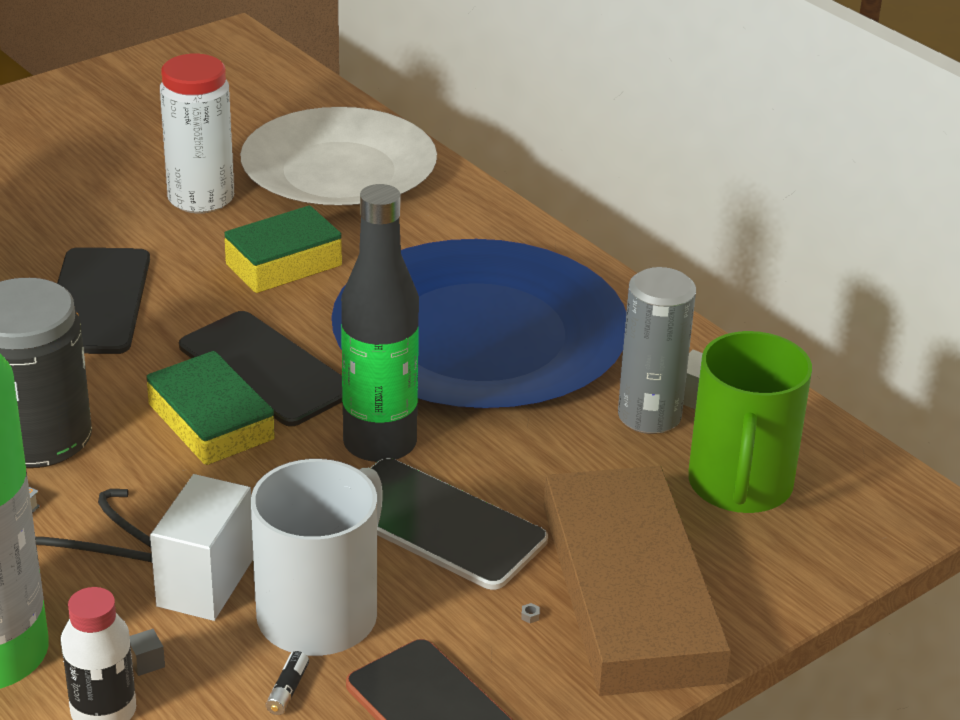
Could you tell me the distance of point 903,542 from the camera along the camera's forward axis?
1.518m

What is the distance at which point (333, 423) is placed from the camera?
1618 mm

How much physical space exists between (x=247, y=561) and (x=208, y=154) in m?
0.509

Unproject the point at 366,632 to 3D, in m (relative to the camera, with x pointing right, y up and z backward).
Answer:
(-0.081, -0.195, -1.414)

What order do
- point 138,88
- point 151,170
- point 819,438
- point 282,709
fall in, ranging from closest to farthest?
point 282,709 < point 819,438 < point 151,170 < point 138,88

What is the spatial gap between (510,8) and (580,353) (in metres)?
0.520

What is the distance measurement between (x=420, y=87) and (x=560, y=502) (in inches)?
34.41

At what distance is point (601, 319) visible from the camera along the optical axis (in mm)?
1730

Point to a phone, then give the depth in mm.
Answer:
(106, 294), 1746 mm

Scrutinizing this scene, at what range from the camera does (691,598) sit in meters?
1.410

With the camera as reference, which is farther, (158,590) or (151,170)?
(151,170)

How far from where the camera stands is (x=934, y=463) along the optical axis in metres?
1.792

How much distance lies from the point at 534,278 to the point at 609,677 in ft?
1.689

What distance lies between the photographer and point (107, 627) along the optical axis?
4.248 feet

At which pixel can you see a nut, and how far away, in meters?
(530, 609), 1.440 meters

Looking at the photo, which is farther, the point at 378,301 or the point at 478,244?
the point at 478,244

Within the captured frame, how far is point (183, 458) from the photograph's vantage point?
62.02 inches

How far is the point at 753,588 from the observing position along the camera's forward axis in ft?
4.825

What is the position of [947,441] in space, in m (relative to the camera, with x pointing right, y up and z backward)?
(0.419, -0.073, -1.769)
